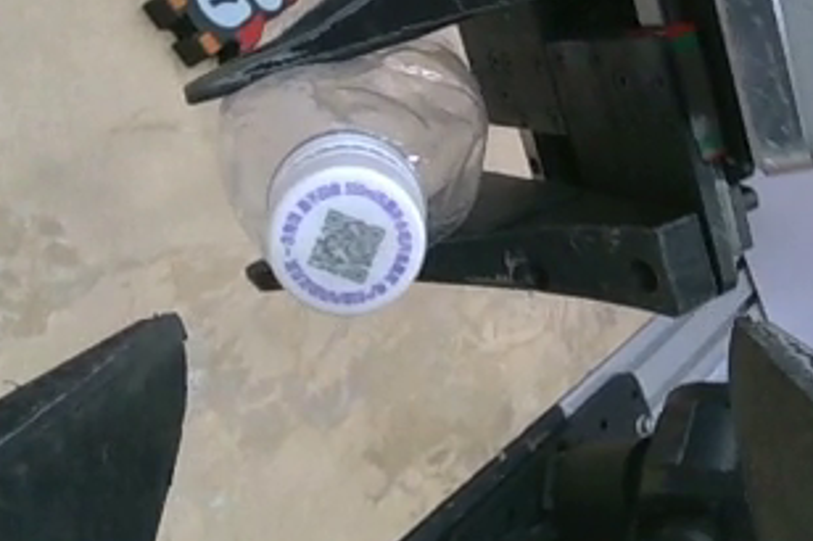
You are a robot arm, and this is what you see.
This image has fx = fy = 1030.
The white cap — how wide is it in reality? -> approximately 2.9 centimetres
